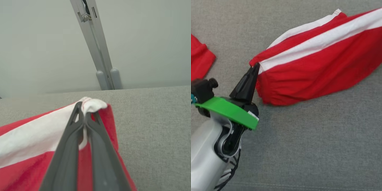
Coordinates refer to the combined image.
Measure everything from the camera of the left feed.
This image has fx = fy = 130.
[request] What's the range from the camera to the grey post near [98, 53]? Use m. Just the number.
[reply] 0.564
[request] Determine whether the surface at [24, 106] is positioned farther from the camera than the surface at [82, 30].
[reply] No.
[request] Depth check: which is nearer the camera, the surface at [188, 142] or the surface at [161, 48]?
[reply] surface at [188, 142]
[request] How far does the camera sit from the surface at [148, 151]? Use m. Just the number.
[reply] 0.215
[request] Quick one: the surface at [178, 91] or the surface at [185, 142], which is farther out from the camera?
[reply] surface at [178, 91]
